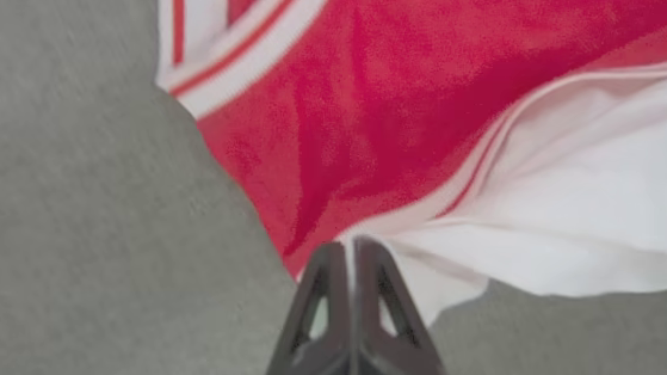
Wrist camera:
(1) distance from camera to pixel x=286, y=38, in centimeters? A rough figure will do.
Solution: 20cm
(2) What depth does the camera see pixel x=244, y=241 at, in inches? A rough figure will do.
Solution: 8in
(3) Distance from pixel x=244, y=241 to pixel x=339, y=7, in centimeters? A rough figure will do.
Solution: 9cm
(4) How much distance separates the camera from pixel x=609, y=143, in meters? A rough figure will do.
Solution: 0.18m
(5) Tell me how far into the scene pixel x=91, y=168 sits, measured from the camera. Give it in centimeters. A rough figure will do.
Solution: 21cm
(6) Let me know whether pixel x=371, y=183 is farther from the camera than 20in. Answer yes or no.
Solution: No
